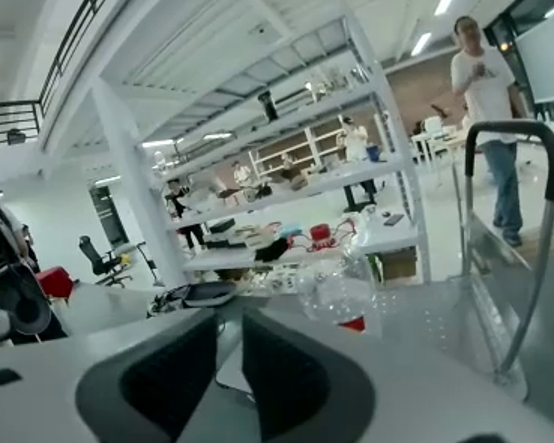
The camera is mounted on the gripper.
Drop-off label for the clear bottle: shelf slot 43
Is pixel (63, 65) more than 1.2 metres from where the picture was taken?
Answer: yes
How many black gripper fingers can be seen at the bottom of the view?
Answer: There are two black gripper fingers.
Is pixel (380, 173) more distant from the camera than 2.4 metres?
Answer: no
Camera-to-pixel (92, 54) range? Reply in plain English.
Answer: The distance between the lens and pixel (92, 54) is 1.40 metres.
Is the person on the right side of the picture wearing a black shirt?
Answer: No, it's white.
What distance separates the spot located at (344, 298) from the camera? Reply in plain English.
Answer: The spot located at (344, 298) lies at roughly 0.66 metres from the camera.
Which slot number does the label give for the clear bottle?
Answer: Slot 43
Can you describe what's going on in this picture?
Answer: A gripper with black fingers is over a grey surface near a clear plastic bottle, with cluttered metal shelves and several people in a bright workshop-like room behind it.
